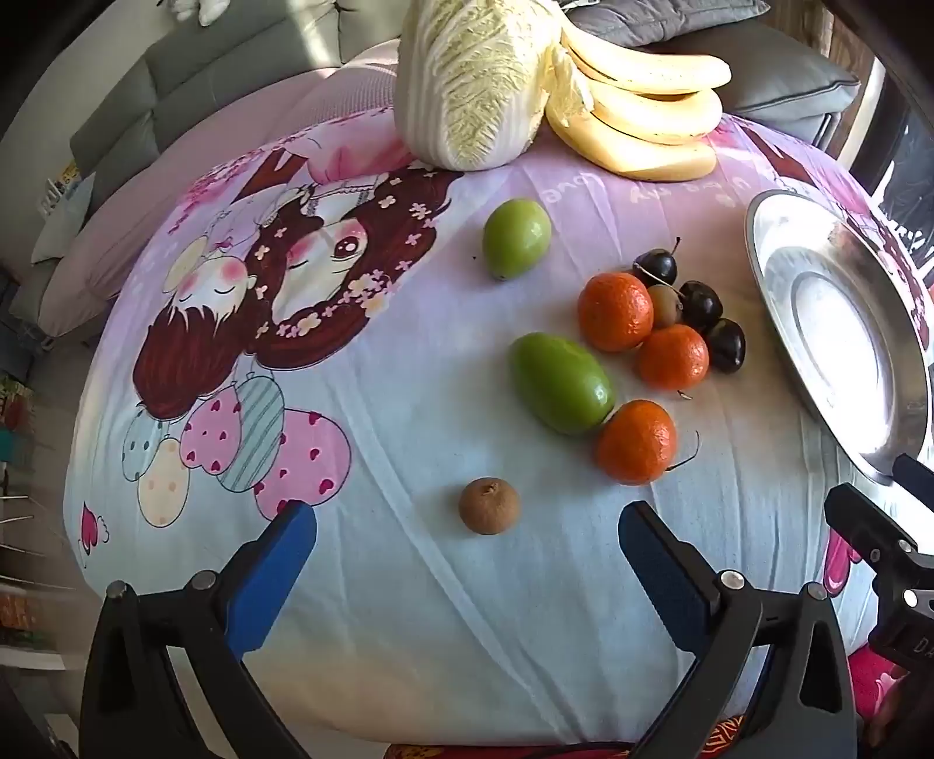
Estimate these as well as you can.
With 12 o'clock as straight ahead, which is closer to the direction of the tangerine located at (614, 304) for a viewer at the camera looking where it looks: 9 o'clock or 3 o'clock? 3 o'clock
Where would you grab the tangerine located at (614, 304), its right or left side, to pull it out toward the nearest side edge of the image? right
